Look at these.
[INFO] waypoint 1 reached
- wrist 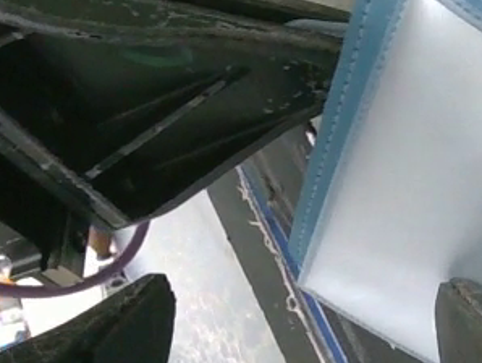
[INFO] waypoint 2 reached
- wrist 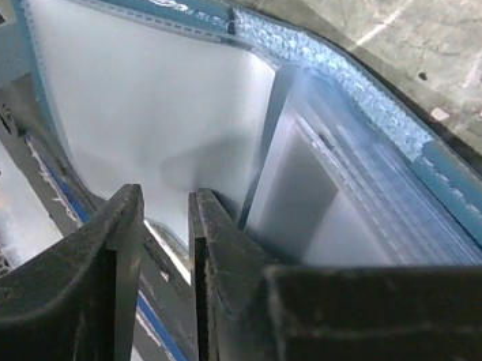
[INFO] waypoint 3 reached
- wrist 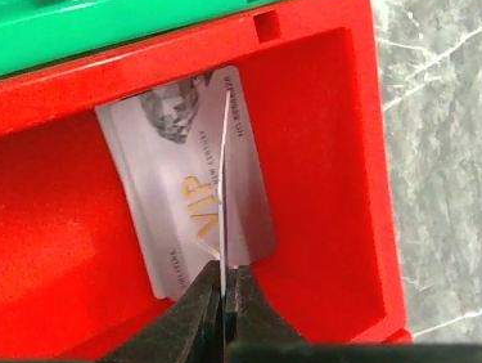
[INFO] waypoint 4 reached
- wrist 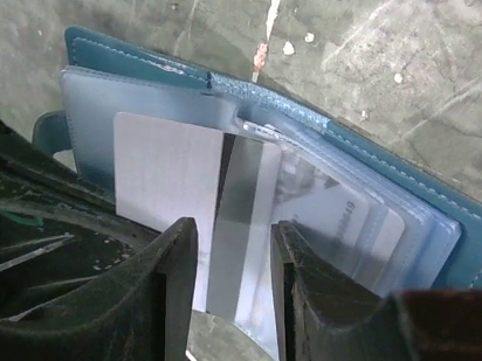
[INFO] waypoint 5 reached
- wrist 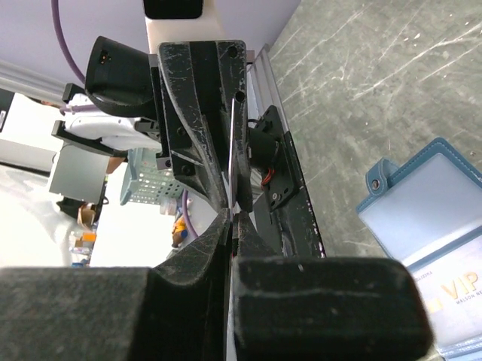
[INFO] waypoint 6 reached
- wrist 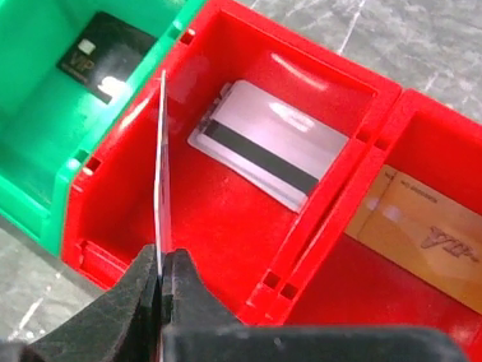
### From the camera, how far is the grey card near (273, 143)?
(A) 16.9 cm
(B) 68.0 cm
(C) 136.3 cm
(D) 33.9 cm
(D)

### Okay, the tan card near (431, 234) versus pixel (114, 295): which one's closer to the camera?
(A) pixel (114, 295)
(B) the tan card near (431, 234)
(A)

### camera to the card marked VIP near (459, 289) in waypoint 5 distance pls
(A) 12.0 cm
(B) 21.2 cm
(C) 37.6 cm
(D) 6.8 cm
(B)

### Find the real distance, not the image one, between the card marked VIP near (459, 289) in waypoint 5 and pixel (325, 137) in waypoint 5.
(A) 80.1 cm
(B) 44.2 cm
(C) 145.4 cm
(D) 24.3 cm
(D)

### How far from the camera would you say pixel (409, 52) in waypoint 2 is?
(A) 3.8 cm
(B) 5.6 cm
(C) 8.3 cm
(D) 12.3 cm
(C)

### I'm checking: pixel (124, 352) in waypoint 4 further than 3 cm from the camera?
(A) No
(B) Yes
(B)

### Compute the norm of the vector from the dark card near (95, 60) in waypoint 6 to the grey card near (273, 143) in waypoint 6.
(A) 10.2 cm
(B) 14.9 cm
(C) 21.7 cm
(B)

